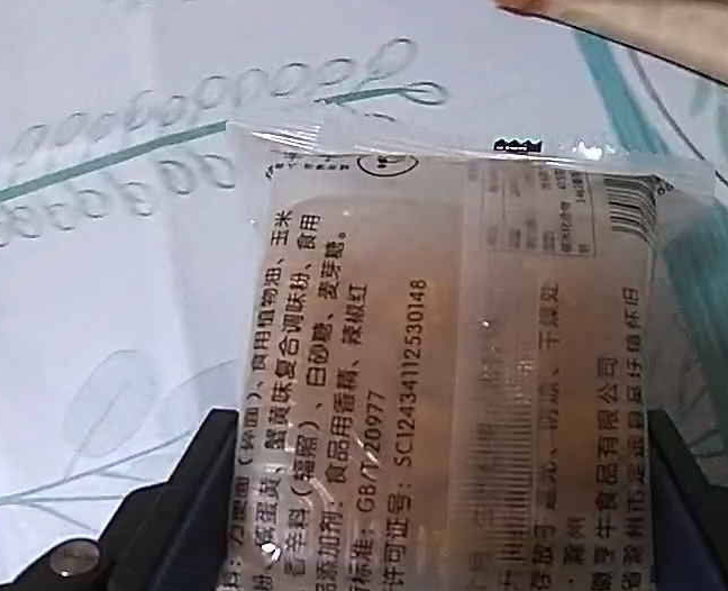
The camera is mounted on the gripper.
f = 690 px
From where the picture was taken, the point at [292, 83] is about 8.0 in away.
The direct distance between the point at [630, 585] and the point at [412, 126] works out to 5.7 in.
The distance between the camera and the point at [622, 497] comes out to 3.9 in.
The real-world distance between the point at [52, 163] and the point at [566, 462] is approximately 6.8 in.
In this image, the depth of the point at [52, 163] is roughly 7.8 in.
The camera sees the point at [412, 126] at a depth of 7.9 in.
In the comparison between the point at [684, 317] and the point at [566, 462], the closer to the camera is the point at [566, 462].
